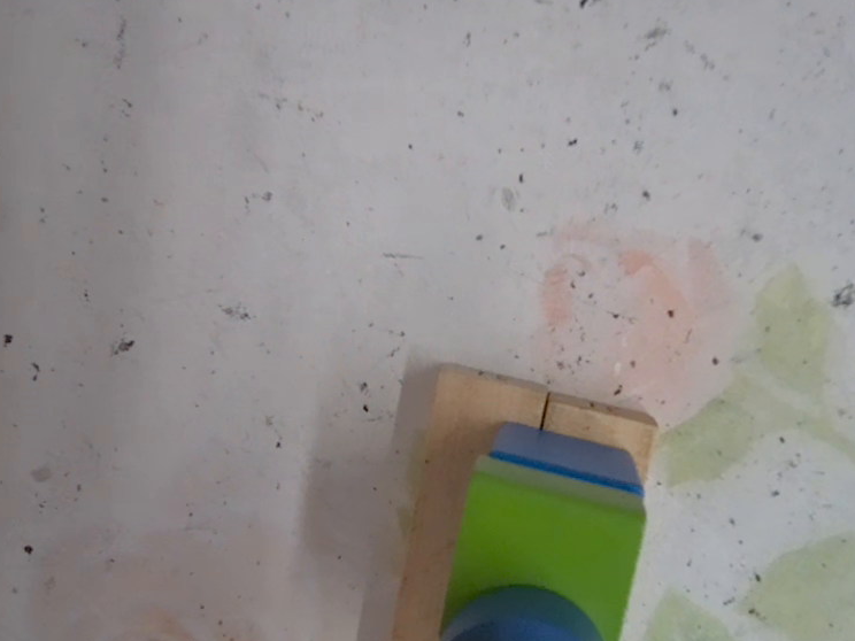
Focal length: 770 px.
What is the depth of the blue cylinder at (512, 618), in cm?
12.5
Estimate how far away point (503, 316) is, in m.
0.183
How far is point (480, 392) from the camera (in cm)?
17.1
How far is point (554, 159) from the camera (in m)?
0.177
